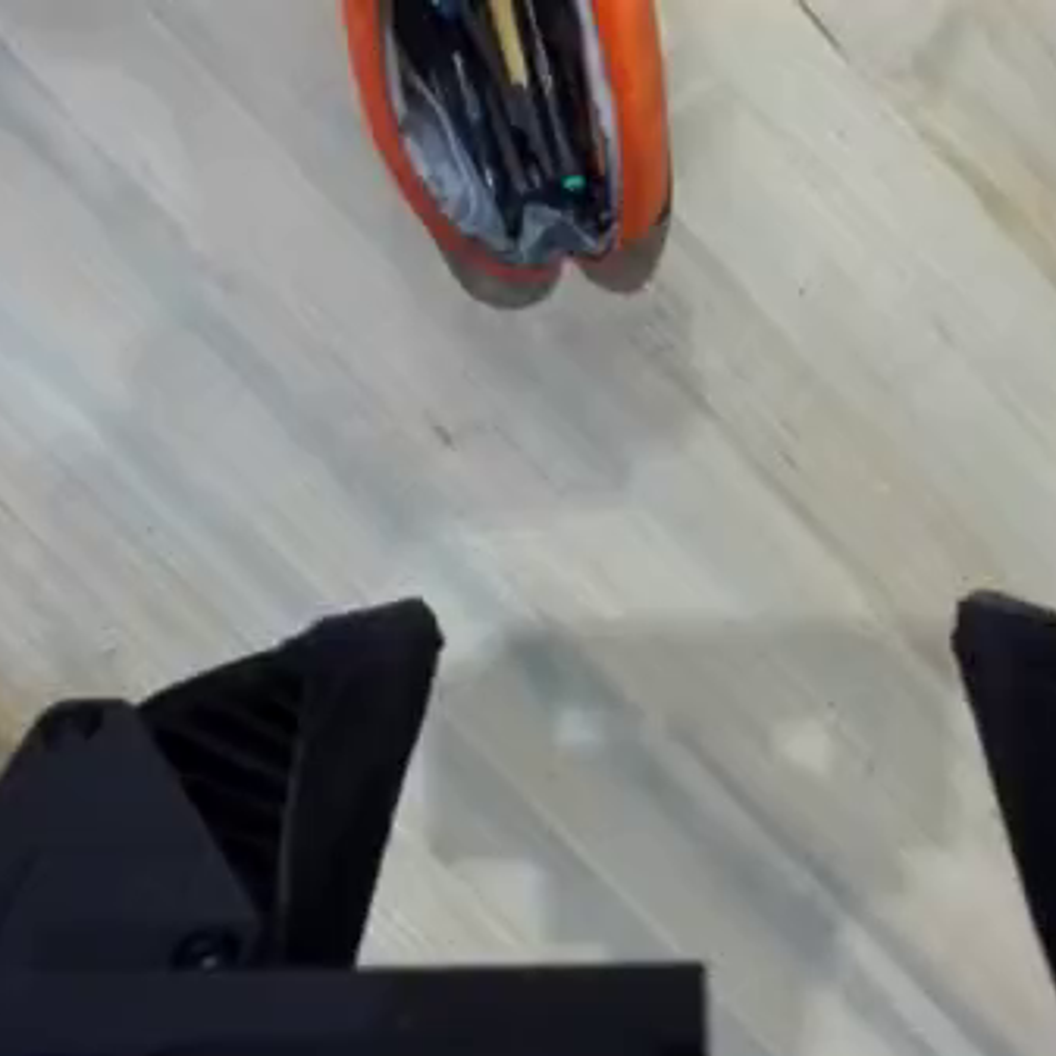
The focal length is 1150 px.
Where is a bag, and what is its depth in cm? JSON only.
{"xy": [625, 92], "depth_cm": 33.6}
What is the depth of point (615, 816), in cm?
42.5
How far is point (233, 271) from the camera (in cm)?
41.0
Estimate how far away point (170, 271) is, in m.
0.407
